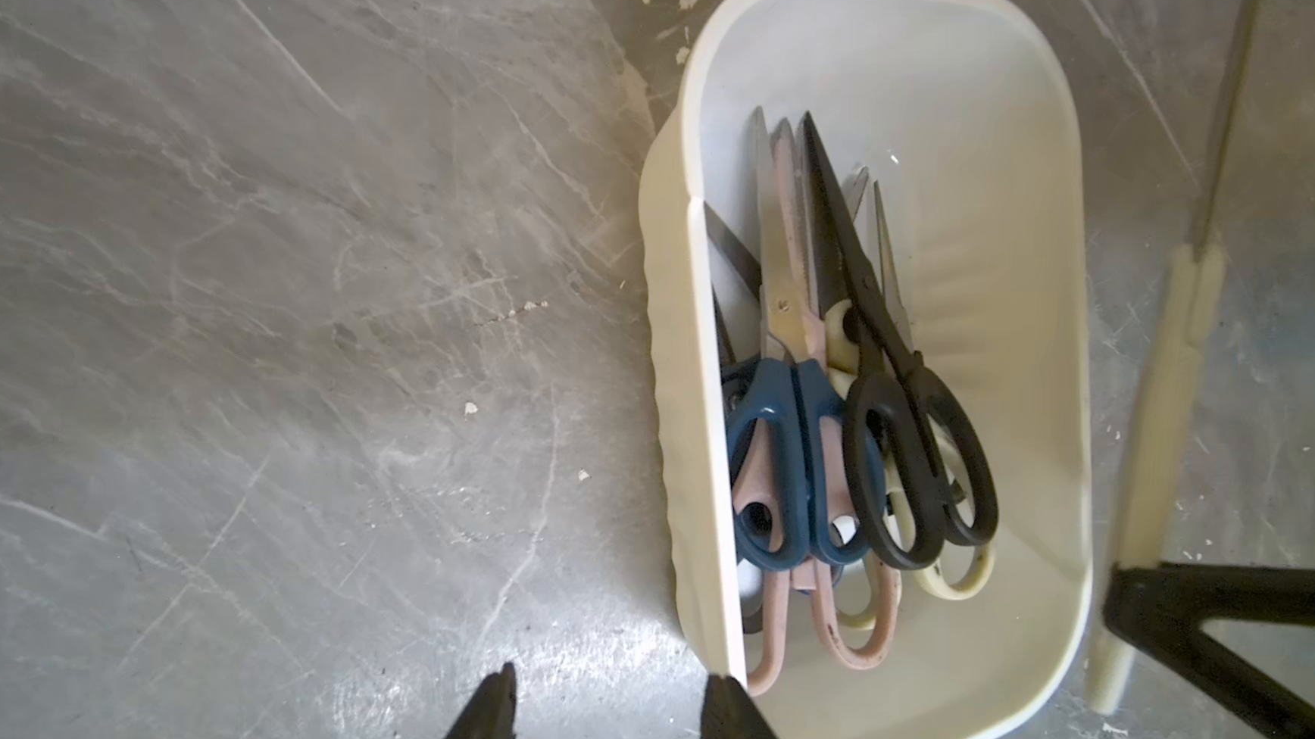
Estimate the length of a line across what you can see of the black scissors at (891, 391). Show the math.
Physical span ≈ 16.9 cm
Opposite edges: (807, 113), (940, 552)
Span in pixels = √((940 − 807)² + (552 − 113)²) = 459 px
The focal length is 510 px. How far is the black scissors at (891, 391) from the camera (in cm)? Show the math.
Depth = focal length × physical span ÷ span in pixels = 510 × 16.9 ÷ 459 = 18.8 cm
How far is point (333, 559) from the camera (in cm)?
17.4
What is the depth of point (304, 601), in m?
0.172
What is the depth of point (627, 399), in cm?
20.4
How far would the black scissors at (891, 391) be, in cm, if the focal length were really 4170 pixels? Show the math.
Depth = focal length × physical span ÷ span in pixels = 4170 × 16.9 ÷ 459 = 153.5 cm
